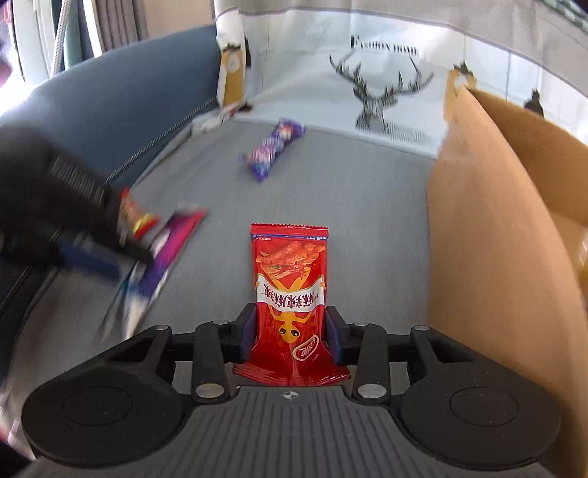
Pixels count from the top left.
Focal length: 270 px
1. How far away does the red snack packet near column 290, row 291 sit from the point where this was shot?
13.6 cm
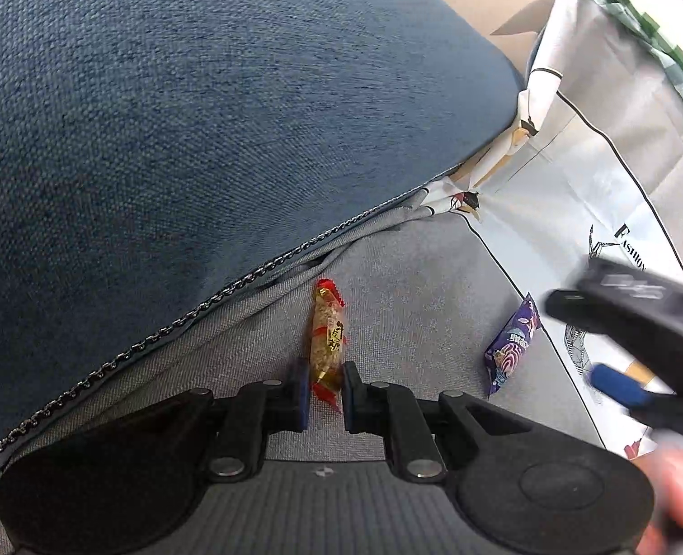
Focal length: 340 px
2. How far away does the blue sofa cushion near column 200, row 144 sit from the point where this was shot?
5.6 cm
